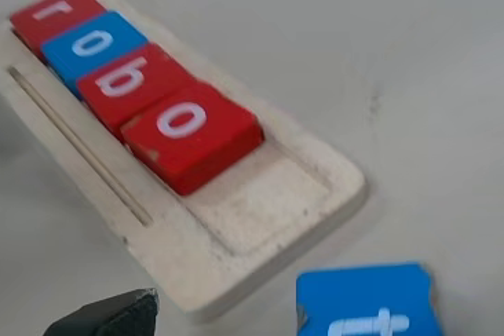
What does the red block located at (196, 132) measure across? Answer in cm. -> 3.1 cm
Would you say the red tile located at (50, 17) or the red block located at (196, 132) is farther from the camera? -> the red tile
